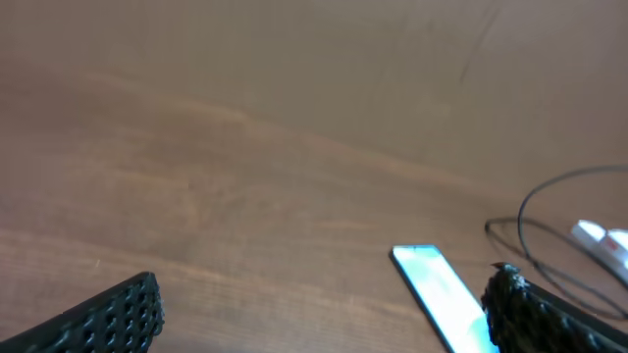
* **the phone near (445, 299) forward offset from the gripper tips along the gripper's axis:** 7.2 in
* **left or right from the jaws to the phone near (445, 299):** right
